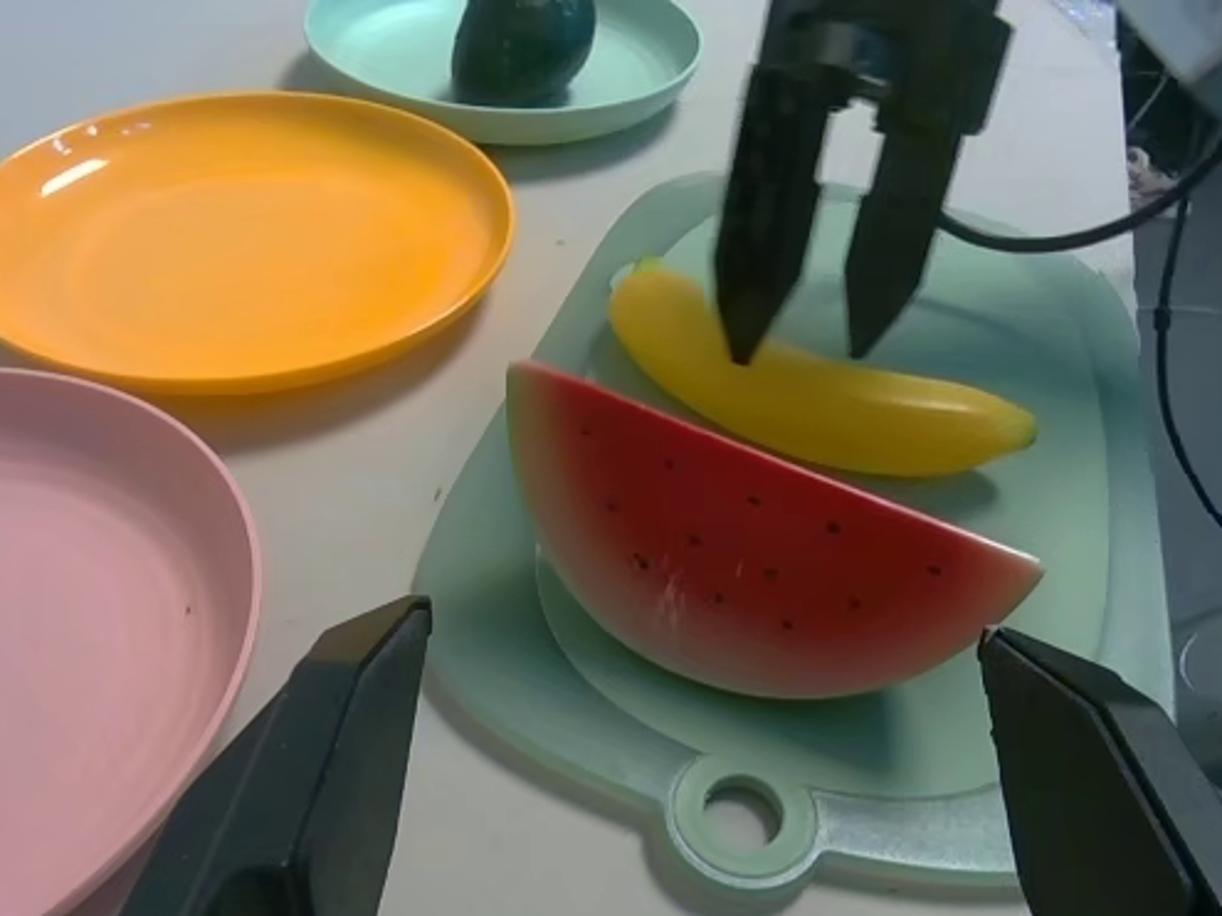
(1) The mint plate and the watermelon: which one is nearer to the camera?
Solution: The watermelon
(2) What distance separates the banana from the camera? Spell it out.
Solution: Twenty-seven centimetres
